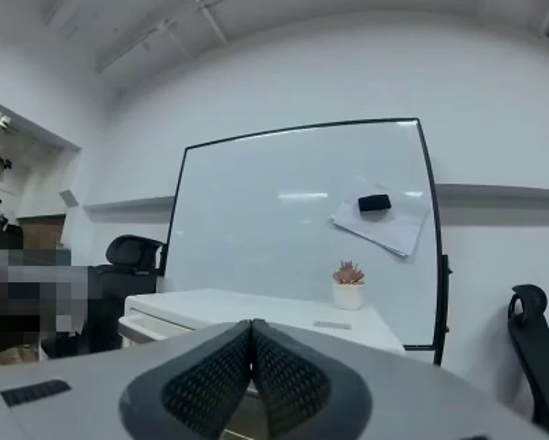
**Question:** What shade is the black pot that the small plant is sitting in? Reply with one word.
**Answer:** White

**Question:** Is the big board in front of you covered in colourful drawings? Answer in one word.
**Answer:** No

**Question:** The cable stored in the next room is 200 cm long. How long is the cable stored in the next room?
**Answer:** The cable is 200 cm long.

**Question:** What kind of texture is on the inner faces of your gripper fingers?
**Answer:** They have a dark, mesh-like textured surface.

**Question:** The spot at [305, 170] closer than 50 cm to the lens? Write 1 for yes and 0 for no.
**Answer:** 0

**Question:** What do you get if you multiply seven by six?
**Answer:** Forty-two

